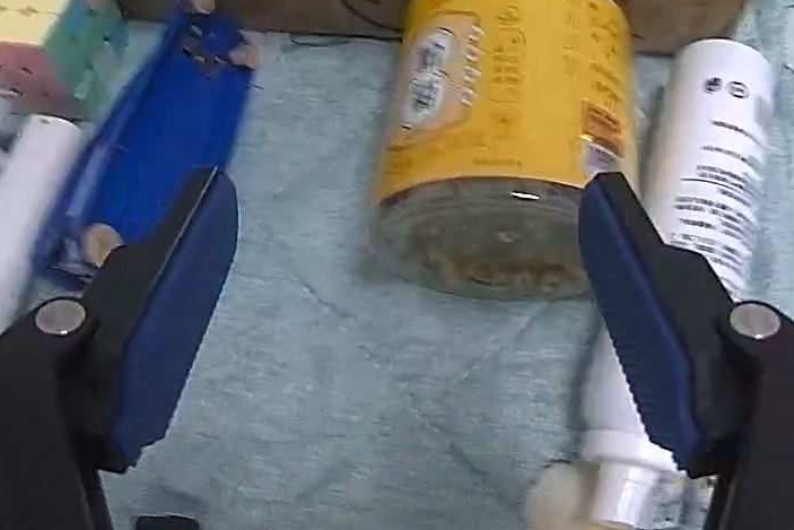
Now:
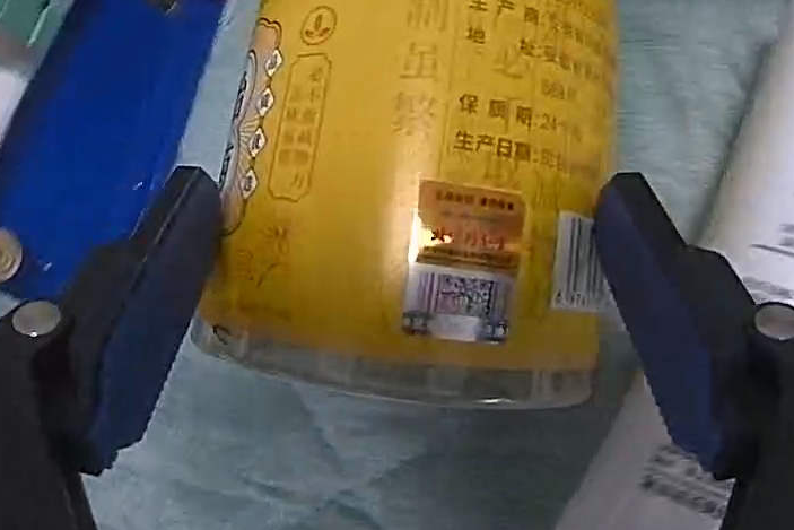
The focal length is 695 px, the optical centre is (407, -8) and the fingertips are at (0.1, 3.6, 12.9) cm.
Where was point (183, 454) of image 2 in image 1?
[262, 413]
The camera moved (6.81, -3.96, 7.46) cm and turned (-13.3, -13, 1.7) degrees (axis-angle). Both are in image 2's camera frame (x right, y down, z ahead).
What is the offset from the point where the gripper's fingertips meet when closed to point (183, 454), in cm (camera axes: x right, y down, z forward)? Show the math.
Same point in image 1: (262, 413)
Lens distortion: too large to triangulate
Depth ≈ 15.8 cm
Right of the camera ≈ -6.4 cm
Down from the camera ≈ 13.1 cm
From the fingertips = (right, down, depth) − fingertips = (-6.4, 13.1, 15.8) − (0.1, 3.6, 12.9) = (-6.5, 9.5, 2.9) cm
Between the fingers? no
